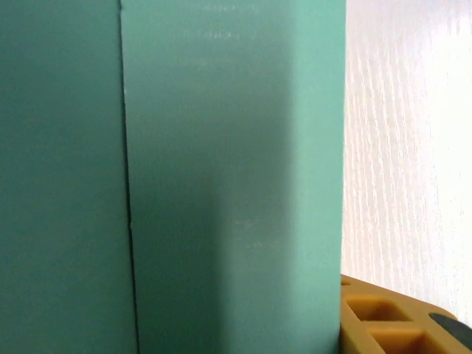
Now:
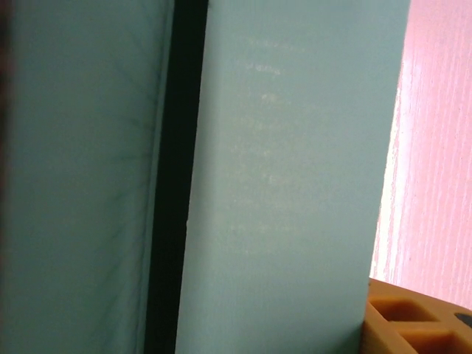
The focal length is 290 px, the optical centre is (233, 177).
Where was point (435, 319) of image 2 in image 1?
[408, 319]
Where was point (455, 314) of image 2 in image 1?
[429, 314]
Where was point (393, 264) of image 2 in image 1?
[451, 282]
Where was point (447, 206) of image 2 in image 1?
out of view
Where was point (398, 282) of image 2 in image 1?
[461, 301]
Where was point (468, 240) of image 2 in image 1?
out of view
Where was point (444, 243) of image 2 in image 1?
out of view
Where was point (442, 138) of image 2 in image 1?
out of view
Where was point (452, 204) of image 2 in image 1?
out of view
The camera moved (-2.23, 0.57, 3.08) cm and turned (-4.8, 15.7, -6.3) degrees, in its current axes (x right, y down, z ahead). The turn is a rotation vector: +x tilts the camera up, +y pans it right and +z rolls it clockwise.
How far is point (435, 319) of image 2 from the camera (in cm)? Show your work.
In image 1: (408, 319)
Lens distortion: small
Without the rotation = (408, 319) rotated by (4.8, -15.7, 6.3) degrees = (297, 289)
Shift in x = 297 - 435 = -138 px
Pixels from centre = 297 - 233 = 64 px
Depth = (focal length * move right - pixels from centre * move ahead) / shift = (290 * (-2.23) - 64 * 3.08) / (-138) = (-646.7 - 197.12) / (-138) = -843.82 / (-138) = 6.1 cm
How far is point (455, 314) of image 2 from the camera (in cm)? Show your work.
In image 1: (429, 314)
Lens distortion: small
Without the rotation = (429, 314) rotated by (4.8, -15.7, 6.3) degrees = (313, 284)
Shift in x = 313 - 455 = -142 px
Pixels from centre = 313 - 233 = 80 px
Depth = (focal length * move right - pixels from centre * move ahead) / shift = (290 * (-2.23) - 80 * 3.08) / (-142) = (-646.7 - 246.4) / (-142) = -893.1 / (-142) = 6.3 cm
